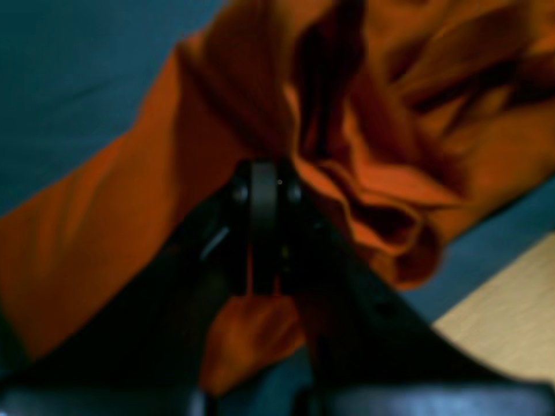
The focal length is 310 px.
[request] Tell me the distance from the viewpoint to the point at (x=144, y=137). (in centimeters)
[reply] Roughly 16cm.
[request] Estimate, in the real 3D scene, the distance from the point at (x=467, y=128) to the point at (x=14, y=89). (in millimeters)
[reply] Roughly 243mm.
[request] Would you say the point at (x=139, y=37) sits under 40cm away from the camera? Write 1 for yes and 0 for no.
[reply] 1
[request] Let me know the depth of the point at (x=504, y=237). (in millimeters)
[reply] Roughly 182mm.
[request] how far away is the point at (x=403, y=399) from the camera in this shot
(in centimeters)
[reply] Roughly 4cm.
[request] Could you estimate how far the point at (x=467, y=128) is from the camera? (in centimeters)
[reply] Roughly 17cm.
